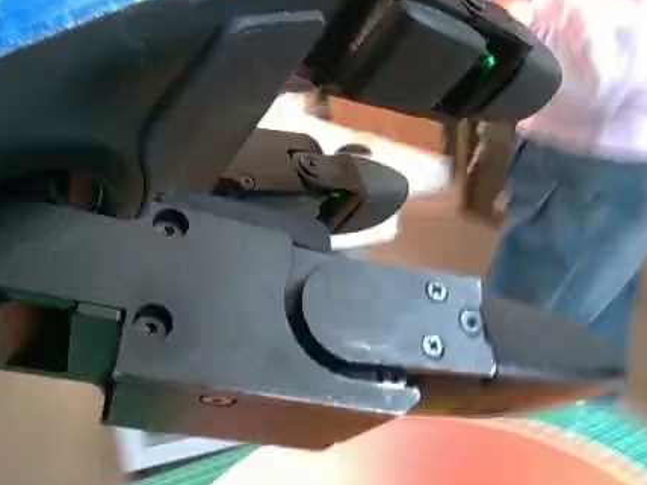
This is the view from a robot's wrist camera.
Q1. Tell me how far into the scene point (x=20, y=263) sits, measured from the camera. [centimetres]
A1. About 6 centimetres.

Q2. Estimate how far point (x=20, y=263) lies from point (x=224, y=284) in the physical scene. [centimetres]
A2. Approximately 2 centimetres.

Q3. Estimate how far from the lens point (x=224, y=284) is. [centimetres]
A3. 7 centimetres or so.

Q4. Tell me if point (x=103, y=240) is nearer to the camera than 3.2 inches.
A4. yes

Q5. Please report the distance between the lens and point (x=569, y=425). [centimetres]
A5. Close to 43 centimetres.

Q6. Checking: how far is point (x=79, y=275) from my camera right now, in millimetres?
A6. It's roughly 62 millimetres from the lens.

